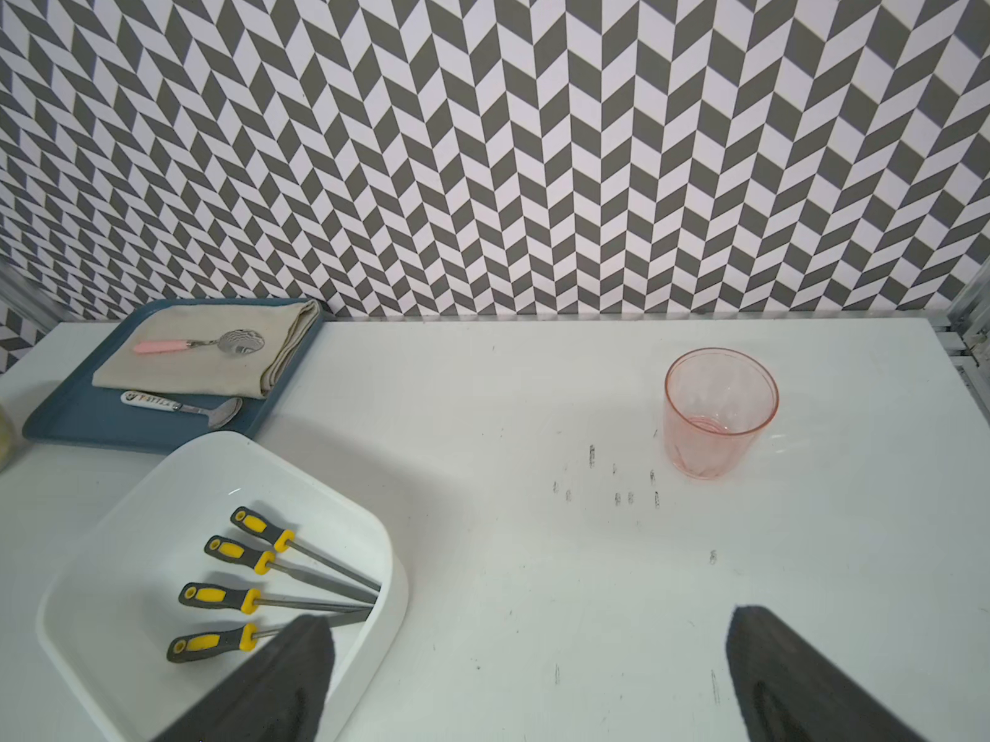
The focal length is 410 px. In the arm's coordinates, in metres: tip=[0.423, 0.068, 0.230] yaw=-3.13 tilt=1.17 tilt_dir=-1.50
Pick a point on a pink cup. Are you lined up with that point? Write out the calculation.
Pink cup: pixel (726, 377)
Going straight down, the gripper lands at: (551, 711)
Offset right in the image ~ 0.152 m
Offset up in the image ~ 0.187 m
Image right, in the arm's axes = (cos(yaw), sin(yaw)) = (cos(-3.13), sin(-3.13)) = (-1.000, -0.012)
Image up, in the arm's axes = (-sin(yaw), cos(yaw)) = (0.012, -1.000)
Move = offset right * image right + offset up * image up = 0.152 * (-1.000, -0.012) + 0.187 * (0.012, -1.000) = (-0.150, -0.189) m
Target = tip + move = (0.423, 0.068) + (-0.150, -0.189) = (0.273, -0.121) m
Distance to move = sqrt((-0.150)**2 + (-0.189)**2) = 0.241 m
Lined up (within 0.02 m)? 0.241 >= 0.02, so no
